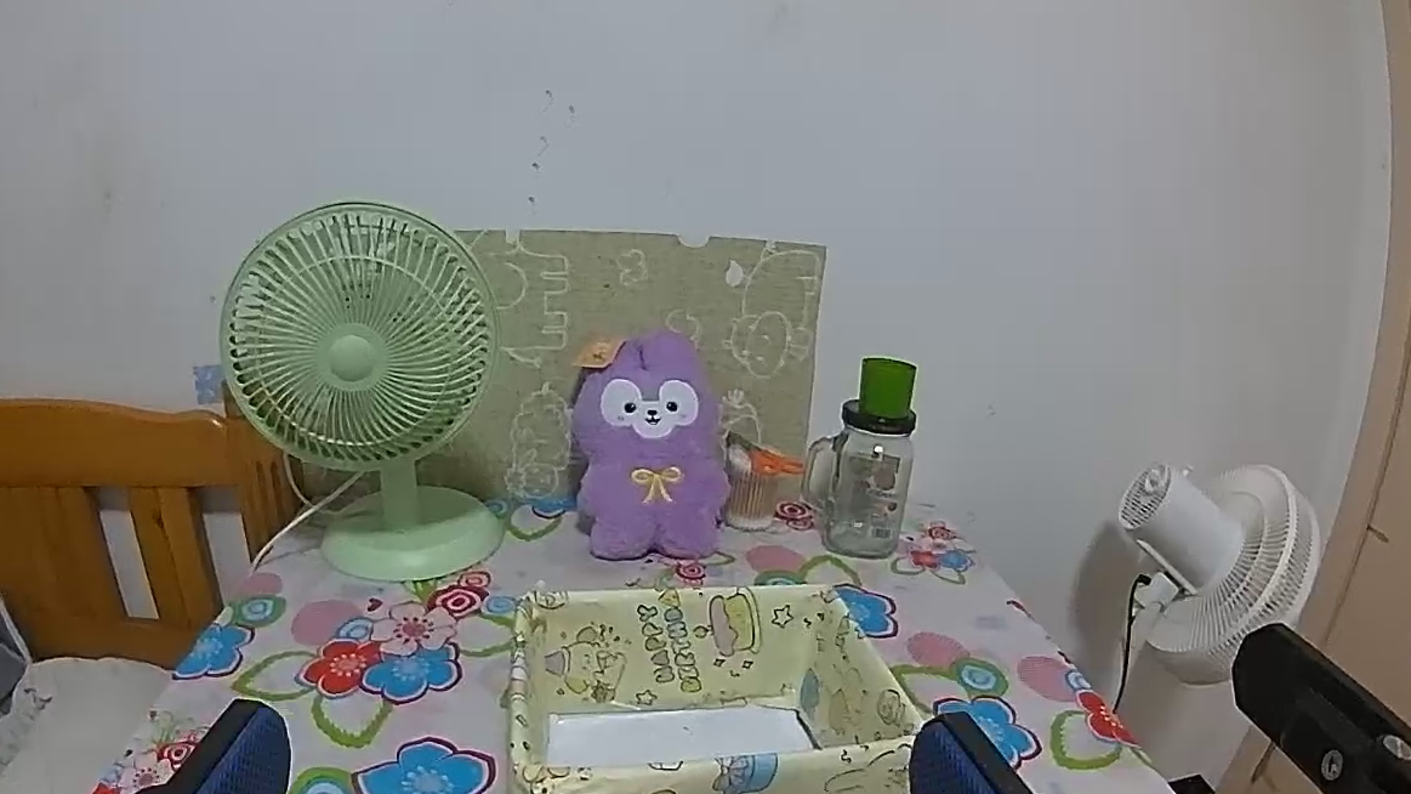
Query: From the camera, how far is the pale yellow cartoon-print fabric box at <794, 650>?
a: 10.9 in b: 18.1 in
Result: b
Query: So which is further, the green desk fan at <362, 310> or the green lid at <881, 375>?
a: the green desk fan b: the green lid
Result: b
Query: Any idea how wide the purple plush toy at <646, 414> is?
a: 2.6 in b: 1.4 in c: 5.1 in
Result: c
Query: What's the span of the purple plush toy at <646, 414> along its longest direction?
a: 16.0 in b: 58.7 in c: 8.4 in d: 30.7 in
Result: c
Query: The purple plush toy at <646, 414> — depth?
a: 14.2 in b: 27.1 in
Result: b
